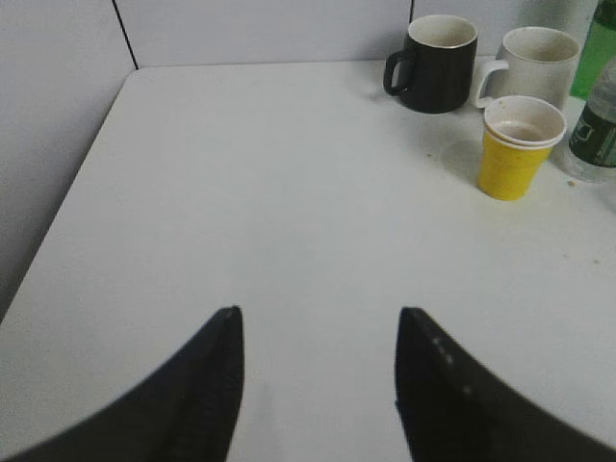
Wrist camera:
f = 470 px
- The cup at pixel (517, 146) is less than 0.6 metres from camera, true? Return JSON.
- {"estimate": true}
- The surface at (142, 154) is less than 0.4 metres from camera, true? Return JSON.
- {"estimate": false}
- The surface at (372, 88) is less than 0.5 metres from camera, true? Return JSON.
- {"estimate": false}
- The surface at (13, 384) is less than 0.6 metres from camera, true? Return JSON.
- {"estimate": true}
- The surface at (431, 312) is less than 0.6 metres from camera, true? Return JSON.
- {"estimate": true}
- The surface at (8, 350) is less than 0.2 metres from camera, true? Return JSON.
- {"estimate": false}
